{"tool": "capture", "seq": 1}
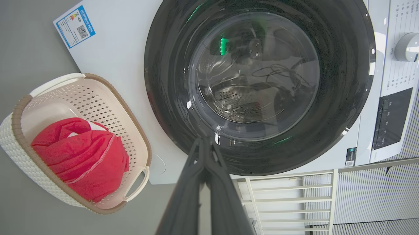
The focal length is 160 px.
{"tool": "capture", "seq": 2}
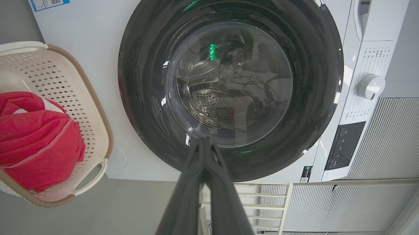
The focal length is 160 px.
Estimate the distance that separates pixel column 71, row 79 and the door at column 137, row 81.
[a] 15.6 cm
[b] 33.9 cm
a
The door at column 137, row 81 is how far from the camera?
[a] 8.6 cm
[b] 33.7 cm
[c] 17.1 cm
b
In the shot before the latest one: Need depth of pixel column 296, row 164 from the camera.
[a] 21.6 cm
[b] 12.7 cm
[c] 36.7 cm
c
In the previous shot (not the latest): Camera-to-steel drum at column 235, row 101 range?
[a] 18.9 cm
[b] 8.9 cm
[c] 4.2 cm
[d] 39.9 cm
d
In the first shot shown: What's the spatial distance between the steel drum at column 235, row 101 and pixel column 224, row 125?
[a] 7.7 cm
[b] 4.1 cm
a
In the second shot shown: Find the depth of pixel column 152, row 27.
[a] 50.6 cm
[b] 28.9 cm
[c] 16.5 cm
b
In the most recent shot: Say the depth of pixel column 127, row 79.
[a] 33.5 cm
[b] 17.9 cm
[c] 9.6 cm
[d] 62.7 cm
a
